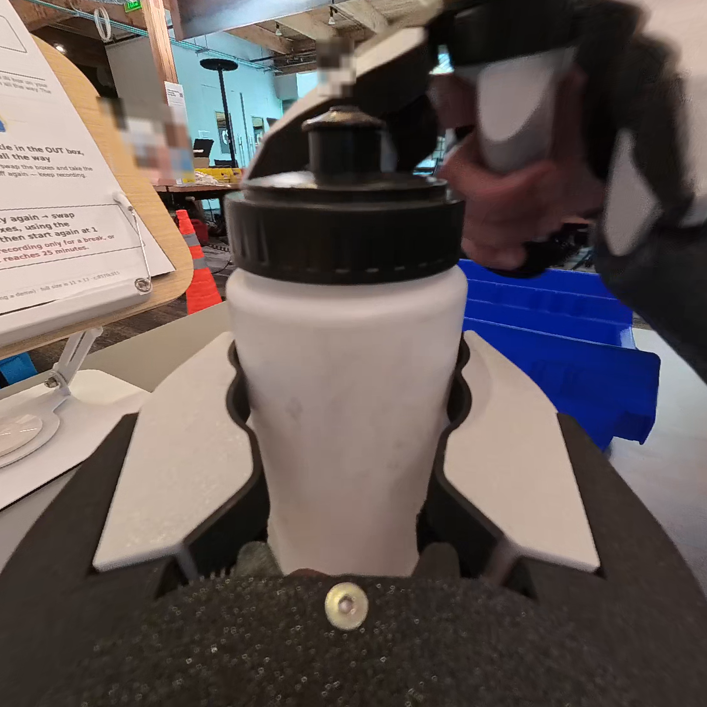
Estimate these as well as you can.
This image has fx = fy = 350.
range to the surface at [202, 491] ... 6.8 cm
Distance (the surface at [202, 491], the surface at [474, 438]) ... 5.9 cm
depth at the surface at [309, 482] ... 10.3 cm
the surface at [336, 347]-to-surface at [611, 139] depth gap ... 3.2 cm
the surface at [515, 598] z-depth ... 4.9 cm
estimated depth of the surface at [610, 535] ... 6.1 cm
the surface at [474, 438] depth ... 8.0 cm
